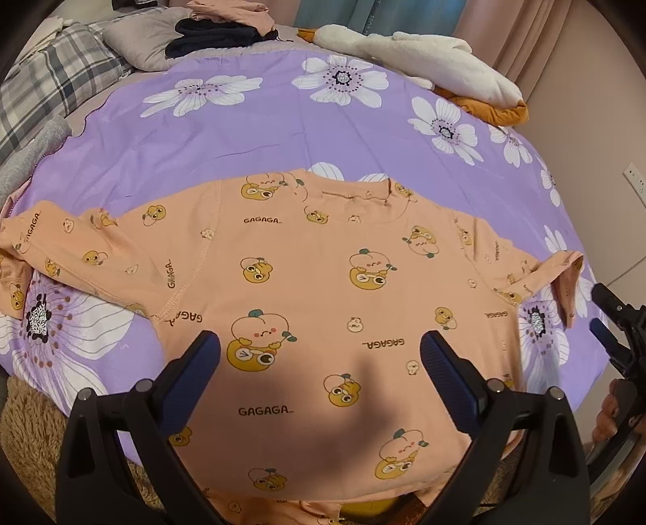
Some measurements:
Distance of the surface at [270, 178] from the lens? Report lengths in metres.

Estimated at 0.254 m.

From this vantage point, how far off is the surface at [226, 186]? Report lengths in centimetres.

Approximately 23.5 cm.

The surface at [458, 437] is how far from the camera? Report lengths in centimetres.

Around 14.9 cm.

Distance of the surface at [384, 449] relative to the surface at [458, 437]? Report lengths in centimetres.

Around 7.3 cm.

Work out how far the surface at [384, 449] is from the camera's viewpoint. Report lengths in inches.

Roughly 5.4 in from the viewpoint.

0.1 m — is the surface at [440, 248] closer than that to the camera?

nope

